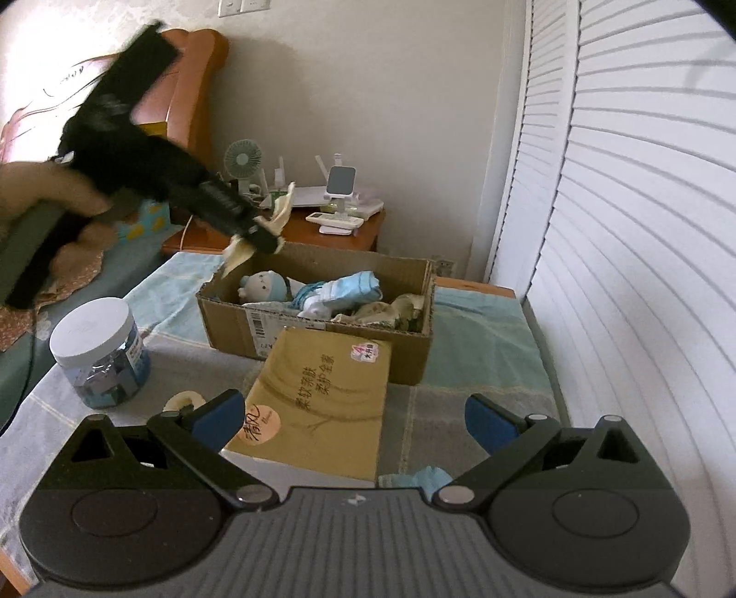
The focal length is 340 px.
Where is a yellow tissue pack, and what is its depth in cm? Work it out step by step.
Pixel: (318, 405)
Edge pixels: (250, 390), (383, 412)
Size in the image = sqrt((383 - 250)^2 + (412 - 390)^2) = 135 px
Physical size: about 9.2 cm
Depth = focal length * physical size / size in the image = 340 * 9.2 / 135 = 23.2 cm
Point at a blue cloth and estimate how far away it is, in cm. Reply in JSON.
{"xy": [426, 479], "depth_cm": 20.4}
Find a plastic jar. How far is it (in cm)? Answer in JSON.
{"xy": [99, 352], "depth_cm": 23.8}
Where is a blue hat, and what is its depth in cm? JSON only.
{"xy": [278, 285], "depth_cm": 36.8}
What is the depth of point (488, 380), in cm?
32.1
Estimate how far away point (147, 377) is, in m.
0.303
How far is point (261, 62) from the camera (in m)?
0.788
